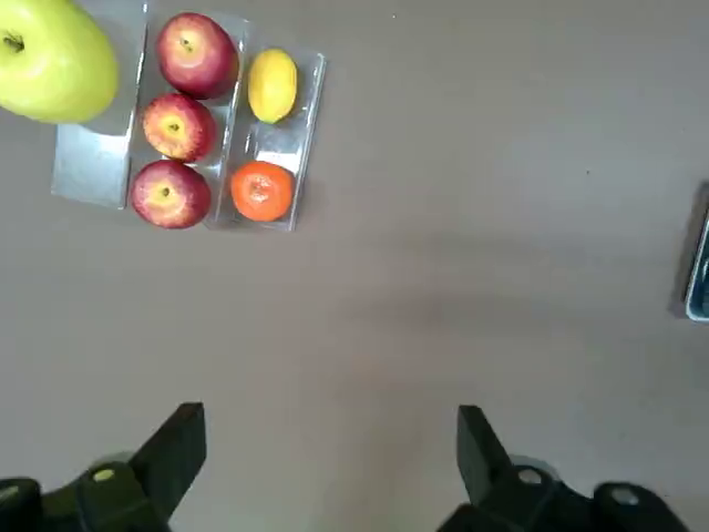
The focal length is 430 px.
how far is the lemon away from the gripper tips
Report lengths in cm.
44.7 centimeters
